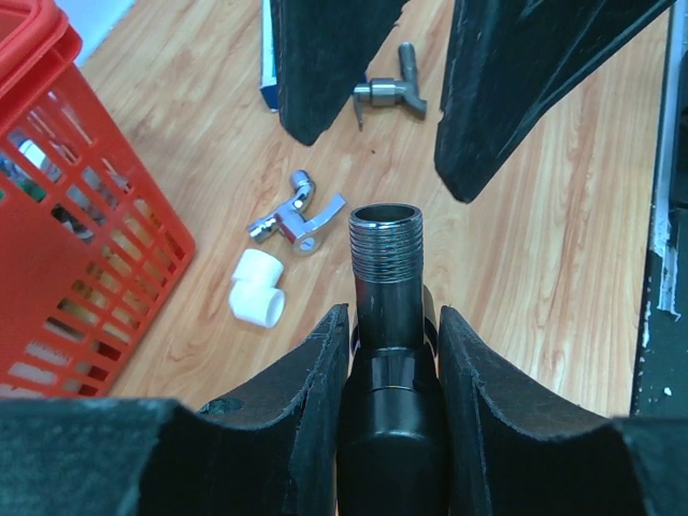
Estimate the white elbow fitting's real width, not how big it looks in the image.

1.8 in

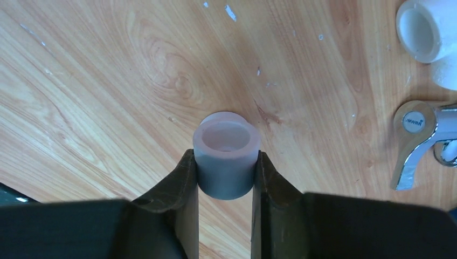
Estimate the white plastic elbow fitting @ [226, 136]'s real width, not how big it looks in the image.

1.2 in

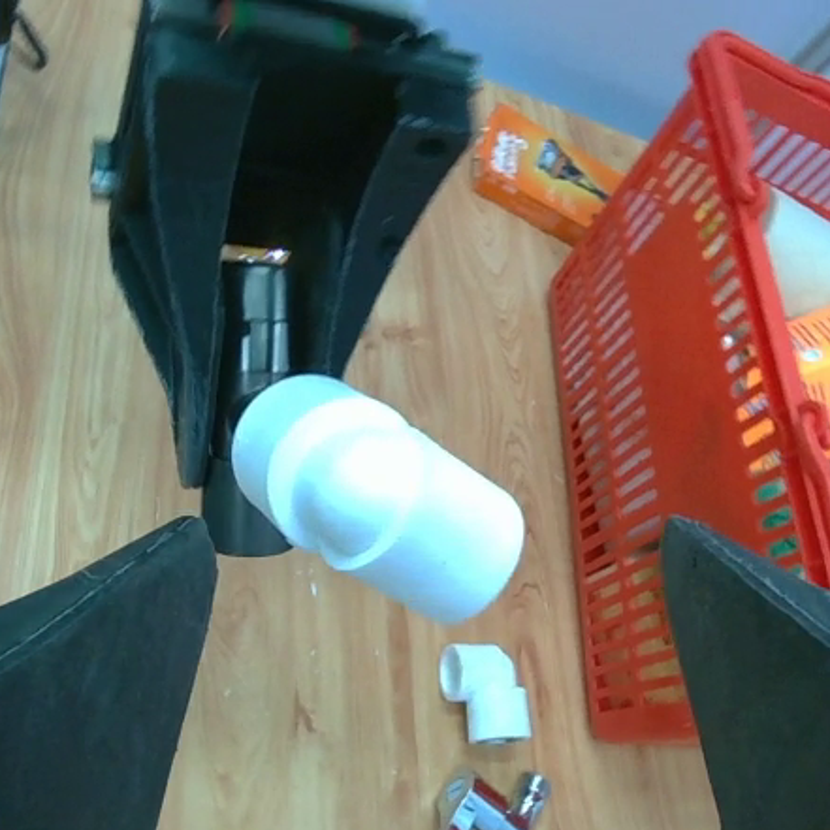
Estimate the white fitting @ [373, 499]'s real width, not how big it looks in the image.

1.3 in

